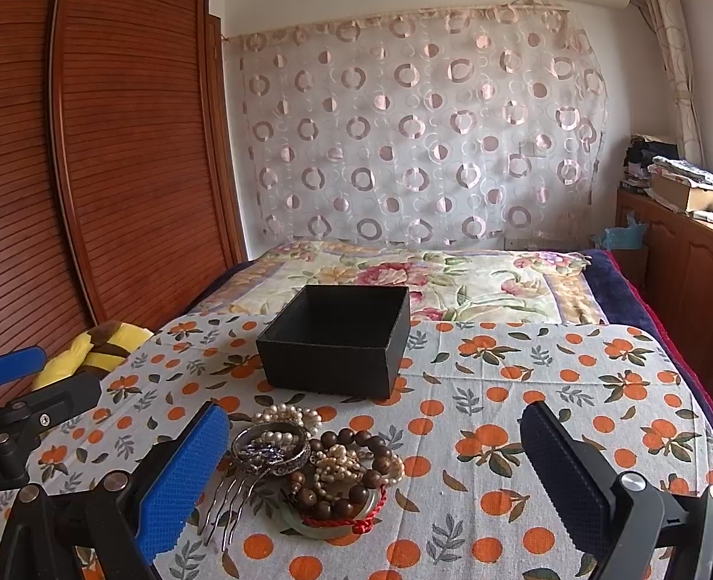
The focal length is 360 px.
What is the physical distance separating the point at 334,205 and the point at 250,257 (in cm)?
76.7

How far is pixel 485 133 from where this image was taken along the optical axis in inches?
73.52

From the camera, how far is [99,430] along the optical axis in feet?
0.970

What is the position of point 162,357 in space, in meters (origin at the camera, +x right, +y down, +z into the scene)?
(-0.260, 0.086, 0.423)

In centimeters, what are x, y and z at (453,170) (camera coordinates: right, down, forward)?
(57.0, -71.7, 201.2)

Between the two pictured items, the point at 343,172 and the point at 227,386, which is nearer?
the point at 227,386

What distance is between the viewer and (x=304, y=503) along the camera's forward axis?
20.7 cm

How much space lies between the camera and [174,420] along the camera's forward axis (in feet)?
1.022

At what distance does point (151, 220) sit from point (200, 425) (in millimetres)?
1162

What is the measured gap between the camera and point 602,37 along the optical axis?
1383mm

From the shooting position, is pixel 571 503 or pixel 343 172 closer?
pixel 571 503

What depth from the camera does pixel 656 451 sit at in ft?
0.634

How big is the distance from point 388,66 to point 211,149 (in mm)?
1205

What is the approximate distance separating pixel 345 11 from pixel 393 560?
2495mm

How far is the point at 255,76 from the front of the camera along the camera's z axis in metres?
2.027

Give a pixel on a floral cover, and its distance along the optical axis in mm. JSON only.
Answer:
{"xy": [406, 273], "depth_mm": 1293}

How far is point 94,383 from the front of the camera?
0.456 feet

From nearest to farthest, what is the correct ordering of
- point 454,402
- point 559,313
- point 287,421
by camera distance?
point 287,421, point 454,402, point 559,313
